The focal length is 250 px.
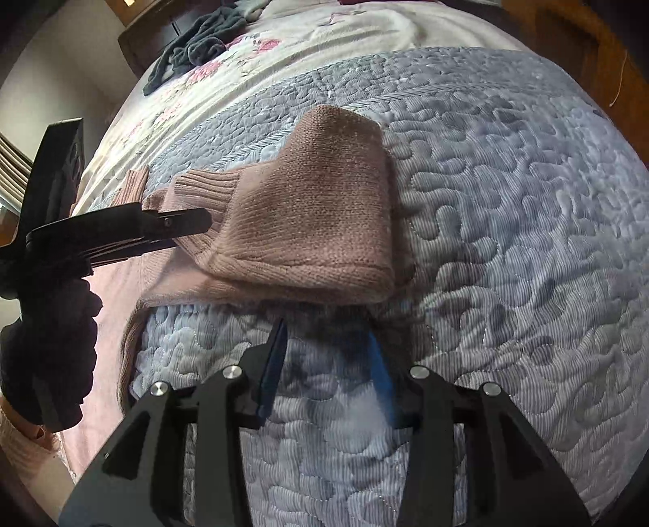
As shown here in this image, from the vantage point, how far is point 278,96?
0.278m

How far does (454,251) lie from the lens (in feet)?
0.414

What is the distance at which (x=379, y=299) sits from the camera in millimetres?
112

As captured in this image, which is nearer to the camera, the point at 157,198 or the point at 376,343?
the point at 376,343

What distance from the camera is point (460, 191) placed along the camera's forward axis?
0.137 m

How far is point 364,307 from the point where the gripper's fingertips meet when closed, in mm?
25

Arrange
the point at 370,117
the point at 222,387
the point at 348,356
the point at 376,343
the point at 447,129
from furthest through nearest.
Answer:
the point at 370,117 → the point at 447,129 → the point at 348,356 → the point at 376,343 → the point at 222,387

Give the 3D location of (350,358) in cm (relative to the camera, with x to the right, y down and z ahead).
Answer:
(1.3, 4.8, 12.3)

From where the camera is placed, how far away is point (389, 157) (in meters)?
0.165

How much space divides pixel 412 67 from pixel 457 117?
5.10 inches

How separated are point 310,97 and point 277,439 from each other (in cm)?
33.5

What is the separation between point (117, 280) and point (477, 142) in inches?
16.89

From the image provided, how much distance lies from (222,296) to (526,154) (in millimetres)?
244

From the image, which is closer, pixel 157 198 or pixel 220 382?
pixel 220 382

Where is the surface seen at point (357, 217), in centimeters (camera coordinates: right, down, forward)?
(1.6, -2.5, 12.3)

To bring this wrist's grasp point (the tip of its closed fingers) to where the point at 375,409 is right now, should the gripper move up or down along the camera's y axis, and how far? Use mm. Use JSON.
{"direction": "down", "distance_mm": 35}

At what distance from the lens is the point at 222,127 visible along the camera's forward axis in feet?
1.002

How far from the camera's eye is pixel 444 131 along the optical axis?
159 millimetres

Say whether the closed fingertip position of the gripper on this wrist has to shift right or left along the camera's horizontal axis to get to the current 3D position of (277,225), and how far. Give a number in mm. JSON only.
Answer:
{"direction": "left", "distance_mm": 27}

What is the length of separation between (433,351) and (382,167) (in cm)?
11.0

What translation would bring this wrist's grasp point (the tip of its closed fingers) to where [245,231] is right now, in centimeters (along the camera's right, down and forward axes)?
(-4.8, -5.7, 1.1)

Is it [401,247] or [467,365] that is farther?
[401,247]

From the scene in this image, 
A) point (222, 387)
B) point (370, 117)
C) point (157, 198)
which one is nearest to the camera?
point (222, 387)

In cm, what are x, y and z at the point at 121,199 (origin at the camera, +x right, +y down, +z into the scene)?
(-40.1, -13.2, 35.5)

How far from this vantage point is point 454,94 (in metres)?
0.173

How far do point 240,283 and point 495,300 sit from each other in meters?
0.145

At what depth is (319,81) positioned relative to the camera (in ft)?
0.864
